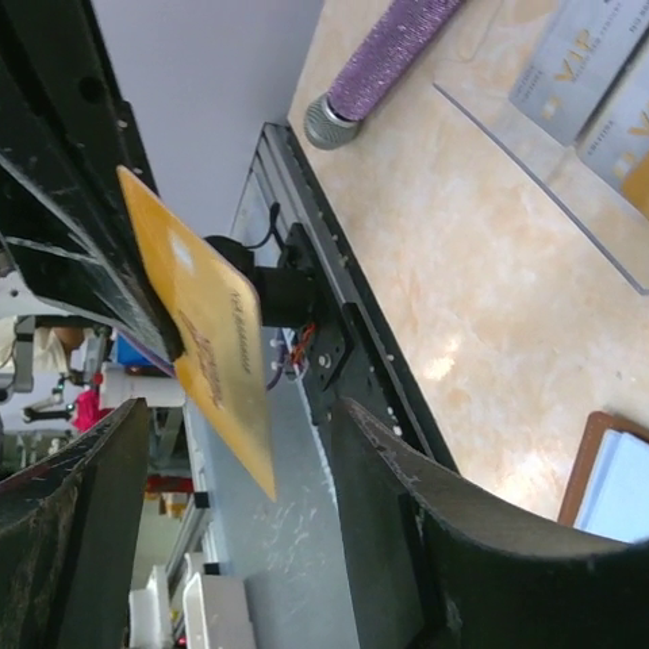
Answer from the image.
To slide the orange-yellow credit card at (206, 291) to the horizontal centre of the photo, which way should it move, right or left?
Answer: Right
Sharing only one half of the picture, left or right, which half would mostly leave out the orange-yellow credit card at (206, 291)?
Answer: Right
